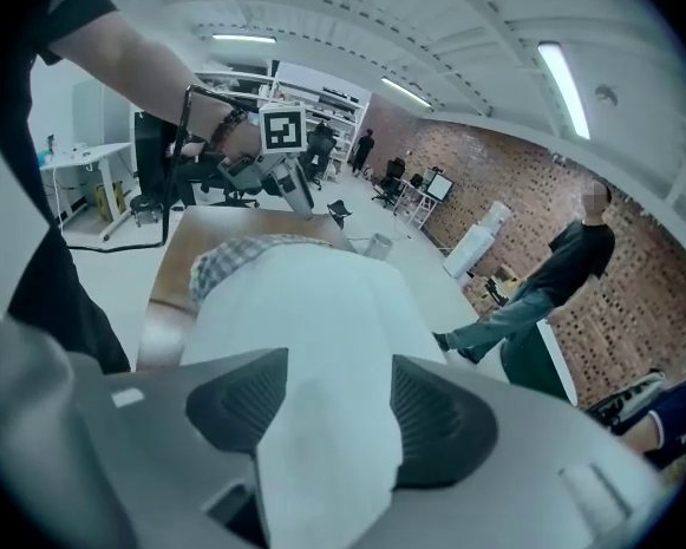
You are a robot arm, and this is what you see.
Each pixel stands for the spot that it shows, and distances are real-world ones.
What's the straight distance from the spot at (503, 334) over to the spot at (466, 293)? Estimated: 1.55 meters.
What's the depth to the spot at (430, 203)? Looks like 3.63 meters.
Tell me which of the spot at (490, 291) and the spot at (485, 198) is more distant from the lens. It's the spot at (485, 198).
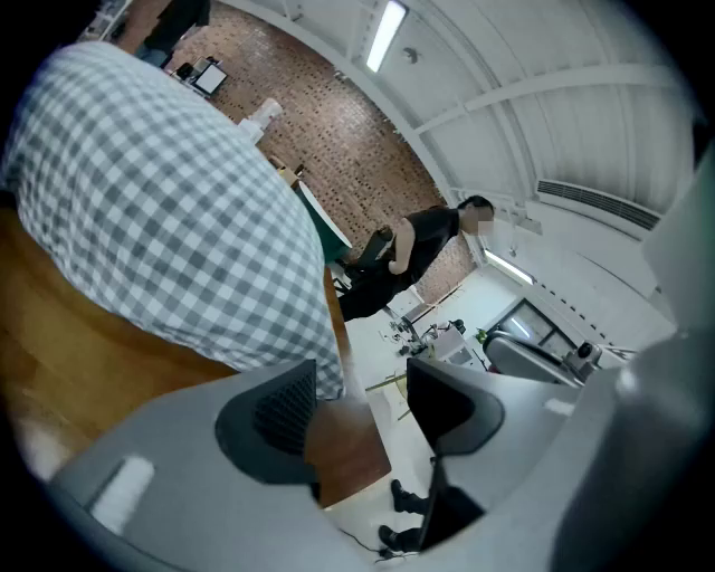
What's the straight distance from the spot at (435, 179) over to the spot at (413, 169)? Estimated: 0.55 meters.
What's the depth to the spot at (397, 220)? Looks like 3.50 meters.
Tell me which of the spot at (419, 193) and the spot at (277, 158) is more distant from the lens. It's the spot at (419, 193).
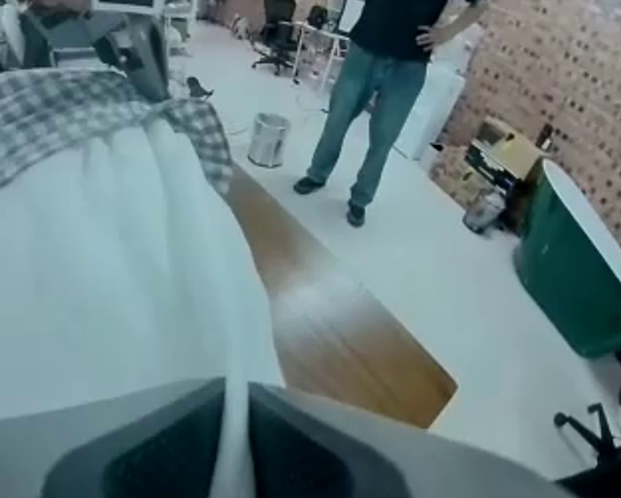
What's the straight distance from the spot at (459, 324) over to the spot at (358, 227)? Estimated: 0.83 meters.
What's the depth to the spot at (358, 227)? Looks like 1.95 meters.
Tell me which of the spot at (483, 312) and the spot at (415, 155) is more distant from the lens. It's the spot at (415, 155).
